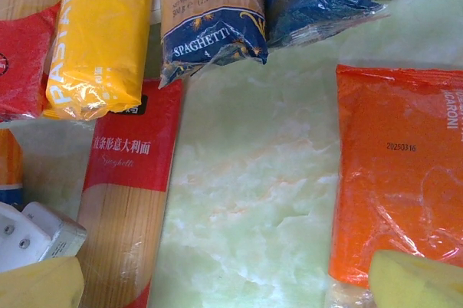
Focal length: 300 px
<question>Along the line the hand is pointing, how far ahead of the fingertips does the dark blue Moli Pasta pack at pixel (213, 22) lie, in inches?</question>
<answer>around 5.0 in</answer>
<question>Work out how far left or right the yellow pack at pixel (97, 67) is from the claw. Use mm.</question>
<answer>left 88 mm</answer>
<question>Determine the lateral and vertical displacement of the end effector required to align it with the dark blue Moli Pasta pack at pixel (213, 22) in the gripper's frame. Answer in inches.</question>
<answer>left 0.2 in / up 2.7 in</answer>
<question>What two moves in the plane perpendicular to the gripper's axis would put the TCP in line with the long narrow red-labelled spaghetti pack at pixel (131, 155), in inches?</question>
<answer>left 3.2 in / down 1.7 in</answer>
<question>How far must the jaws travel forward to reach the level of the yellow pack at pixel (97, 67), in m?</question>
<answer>around 0.145 m</answer>
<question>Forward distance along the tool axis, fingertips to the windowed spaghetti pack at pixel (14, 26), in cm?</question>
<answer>around 19.1 cm</answer>
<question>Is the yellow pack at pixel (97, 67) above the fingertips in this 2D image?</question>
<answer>yes</answer>
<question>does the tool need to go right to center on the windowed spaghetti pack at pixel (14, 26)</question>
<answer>no</answer>
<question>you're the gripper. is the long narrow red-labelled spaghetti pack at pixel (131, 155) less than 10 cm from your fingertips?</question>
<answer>no</answer>
